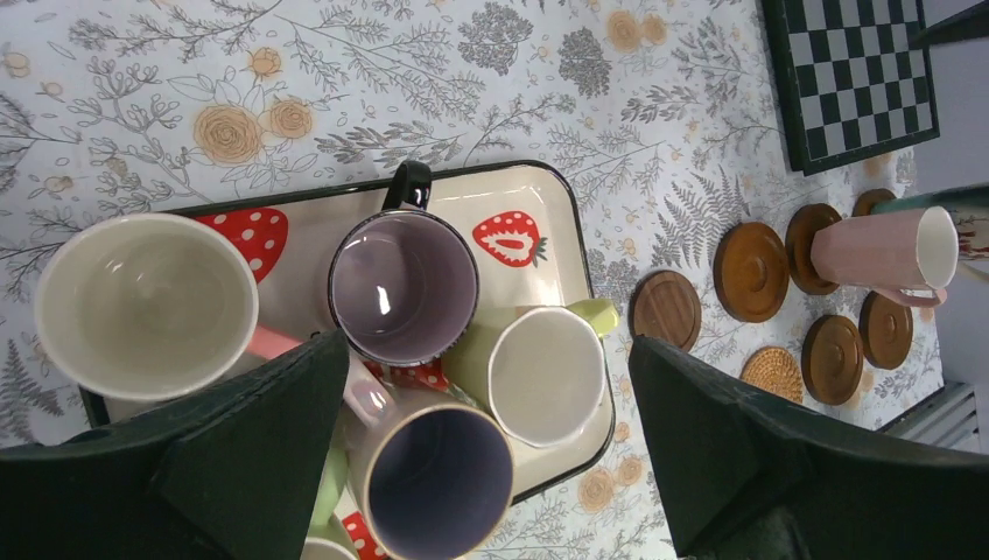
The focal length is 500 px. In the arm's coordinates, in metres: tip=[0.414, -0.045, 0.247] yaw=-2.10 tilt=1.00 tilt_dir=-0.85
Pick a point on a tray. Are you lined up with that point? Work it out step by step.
Tray: at (520, 187)
Going straight down, the gripper lands at: (348, 327)
Offset right in the image: about 0.134 m
Offset up in the image: about 0.115 m
Image right, in the arm's axes = (cos(yaw), sin(yaw)) = (cos(-2.10), sin(-2.10)) = (-0.505, -0.863)
Image up, in the arm's axes = (-sin(yaw), cos(yaw)) = (0.863, -0.505)
Move = offset right * image right + offset up * image up = 0.134 * (-0.505, -0.863) + 0.115 * (0.863, -0.505) = (0.032, -0.174) m
New position = tip + move = (0.414, -0.045) + (0.032, -0.174) = (0.446, -0.219) m
Distance to move = sqrt(0.032^2 + (-0.174)^2) = 0.177 m
Lined up (within 0.02 m)? 0.177 >= 0.02, so no
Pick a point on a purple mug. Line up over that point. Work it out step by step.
Purple mug: at (402, 268)
Going straight down, the gripper lands at: (348, 327)
Offset right in the image: about 0.036 m
Offset up in the image: about 0.043 m
Image right, in the arm's axes = (cos(yaw), sin(yaw)) = (cos(-2.10), sin(-2.10)) = (-0.505, -0.863)
Image up, in the arm's axes = (-sin(yaw), cos(yaw)) = (0.863, -0.505)
Move = offset right * image right + offset up * image up = 0.036 * (-0.505, -0.863) + 0.043 * (0.863, -0.505) = (0.019, -0.053) m
New position = tip + move = (0.414, -0.045) + (0.019, -0.053) = (0.433, -0.098) m
Distance to move = sqrt(0.019^2 + (-0.053)^2) = 0.056 m
Already lined up (within 0.02 m)? 0.056 >= 0.02, so no
